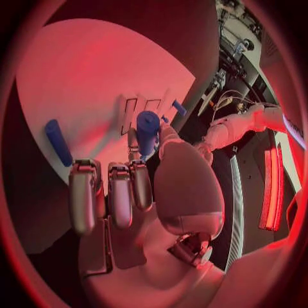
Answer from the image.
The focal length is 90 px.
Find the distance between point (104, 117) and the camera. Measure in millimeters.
about 107 millimeters

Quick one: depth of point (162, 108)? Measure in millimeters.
about 208 millimeters

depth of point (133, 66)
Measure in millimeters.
about 88 millimeters

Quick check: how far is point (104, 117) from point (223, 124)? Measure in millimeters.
about 476 millimeters

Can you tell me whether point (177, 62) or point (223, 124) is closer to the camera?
point (177, 62)

